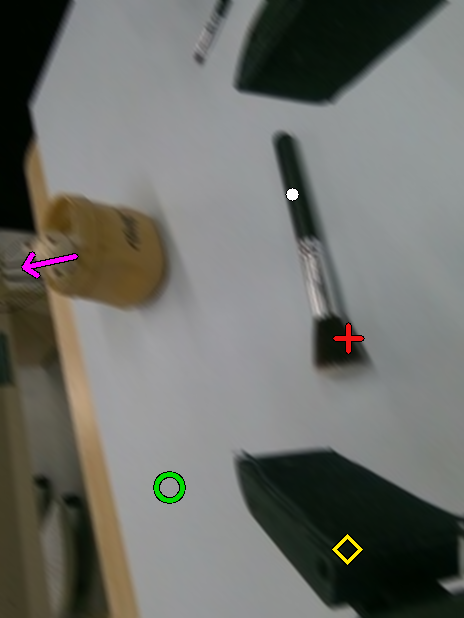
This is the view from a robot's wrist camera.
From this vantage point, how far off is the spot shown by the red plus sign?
21.3 centimetres
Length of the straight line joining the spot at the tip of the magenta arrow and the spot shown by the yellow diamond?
206.6 centimetres
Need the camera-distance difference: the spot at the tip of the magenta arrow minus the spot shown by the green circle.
155.6 centimetres
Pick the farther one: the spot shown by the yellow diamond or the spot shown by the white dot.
the spot shown by the white dot
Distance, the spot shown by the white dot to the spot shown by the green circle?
23.8 centimetres
